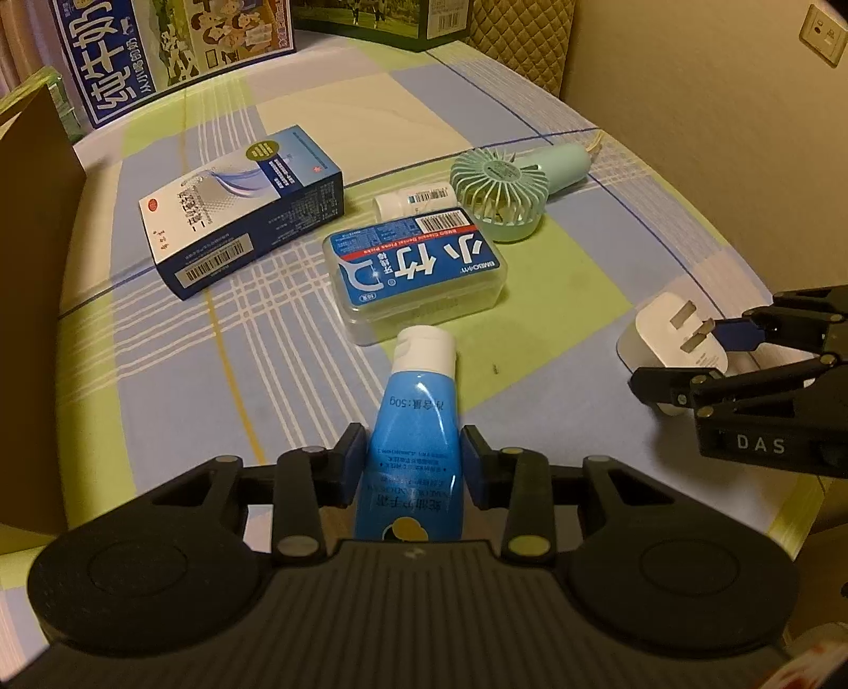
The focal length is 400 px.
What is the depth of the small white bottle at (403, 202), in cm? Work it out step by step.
Actual size ≈ 4.6 cm
Edges: (376, 208), (453, 192)
Size in pixels = √((453 - 376)² + (208 - 192)²) = 79 px
Distance from the camera = focal length · actual size / size in pixels = 400 · 4.6 / 79 = 23.3 cm
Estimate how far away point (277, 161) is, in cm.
21.2
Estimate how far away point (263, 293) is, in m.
0.213
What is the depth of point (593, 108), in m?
0.763
